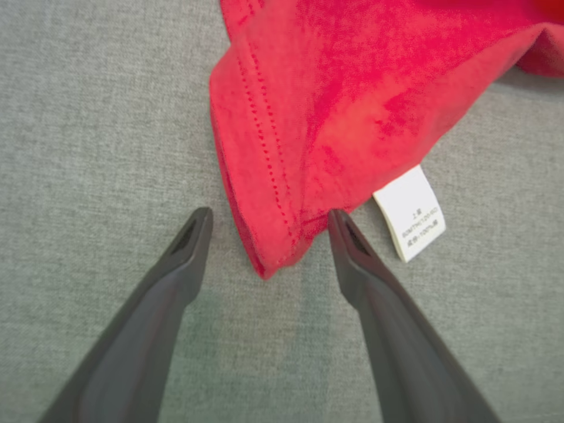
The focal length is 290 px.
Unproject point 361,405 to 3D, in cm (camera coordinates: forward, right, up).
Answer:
(11.6, 3.1, -7.6)

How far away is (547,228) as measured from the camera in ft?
0.470

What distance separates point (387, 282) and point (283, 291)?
0.045m

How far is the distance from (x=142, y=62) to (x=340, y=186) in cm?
9.2

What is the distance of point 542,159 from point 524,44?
0.057 metres

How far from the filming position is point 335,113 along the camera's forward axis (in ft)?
0.389

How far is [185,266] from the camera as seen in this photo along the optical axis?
7.7 centimetres

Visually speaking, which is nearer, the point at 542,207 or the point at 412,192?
the point at 412,192

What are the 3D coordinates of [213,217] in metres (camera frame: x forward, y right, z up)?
(0.107, -0.026, -0.002)

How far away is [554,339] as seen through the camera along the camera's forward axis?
14.1 cm

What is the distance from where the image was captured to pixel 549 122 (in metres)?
0.152

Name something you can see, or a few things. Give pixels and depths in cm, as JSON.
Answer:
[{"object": "white label", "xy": [410, 211], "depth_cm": 11.9}]

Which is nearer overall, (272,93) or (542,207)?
(272,93)

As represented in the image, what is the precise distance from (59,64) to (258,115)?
3.19 inches

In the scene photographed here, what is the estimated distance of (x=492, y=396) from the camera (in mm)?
132

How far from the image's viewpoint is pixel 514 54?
12.7 cm

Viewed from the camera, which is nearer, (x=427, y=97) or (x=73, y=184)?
(x=73, y=184)

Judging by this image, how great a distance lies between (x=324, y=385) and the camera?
113 millimetres
